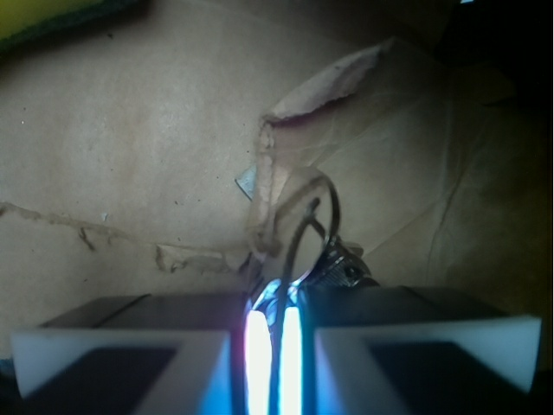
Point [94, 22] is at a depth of 2.6 inches.
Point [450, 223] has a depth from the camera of 2.9 inches.
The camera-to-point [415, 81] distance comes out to 2.8 inches.
